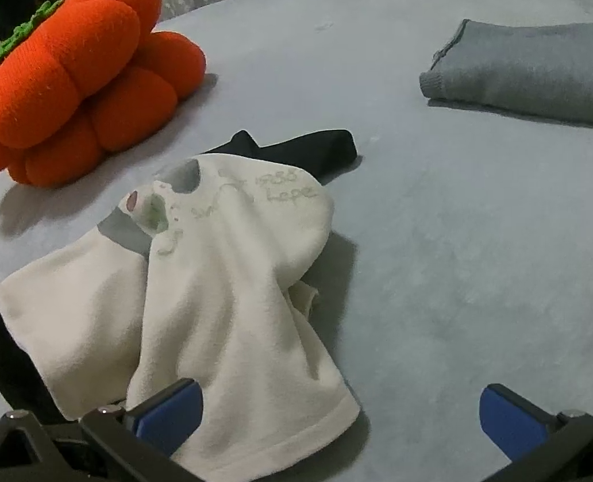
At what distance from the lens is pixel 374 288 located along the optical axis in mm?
258

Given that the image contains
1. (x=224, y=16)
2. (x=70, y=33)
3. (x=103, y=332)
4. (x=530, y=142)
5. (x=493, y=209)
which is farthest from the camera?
(x=224, y=16)

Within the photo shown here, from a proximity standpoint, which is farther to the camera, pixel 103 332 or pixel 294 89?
pixel 294 89

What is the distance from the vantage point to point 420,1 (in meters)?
0.69

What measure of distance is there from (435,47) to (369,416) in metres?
0.49

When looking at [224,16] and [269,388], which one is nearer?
[269,388]

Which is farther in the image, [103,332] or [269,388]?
[103,332]

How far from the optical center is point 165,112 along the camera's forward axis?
54.1cm

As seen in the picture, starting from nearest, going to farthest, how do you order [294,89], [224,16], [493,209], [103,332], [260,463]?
1. [260,463]
2. [103,332]
3. [493,209]
4. [294,89]
5. [224,16]

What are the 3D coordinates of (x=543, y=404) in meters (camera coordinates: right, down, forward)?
(0.119, 0.078, 0.173)

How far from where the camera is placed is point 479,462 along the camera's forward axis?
0.17 meters

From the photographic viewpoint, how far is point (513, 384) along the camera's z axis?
0.19 metres

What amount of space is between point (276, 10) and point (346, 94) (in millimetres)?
581

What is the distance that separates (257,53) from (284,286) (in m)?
0.57

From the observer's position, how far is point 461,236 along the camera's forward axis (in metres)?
0.27

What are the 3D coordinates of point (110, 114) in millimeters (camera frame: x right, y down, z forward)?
(-241, -165, 502)

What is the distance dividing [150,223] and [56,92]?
0.906 ft

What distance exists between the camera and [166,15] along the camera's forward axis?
2002 mm

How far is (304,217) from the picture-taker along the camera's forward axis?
25.2 cm

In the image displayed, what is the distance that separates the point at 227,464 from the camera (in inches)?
7.65

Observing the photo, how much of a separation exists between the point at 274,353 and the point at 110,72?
0.44 meters

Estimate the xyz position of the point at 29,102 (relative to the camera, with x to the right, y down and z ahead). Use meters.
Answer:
(-0.305, -0.162, 0.401)

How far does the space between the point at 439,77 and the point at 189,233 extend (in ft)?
0.92
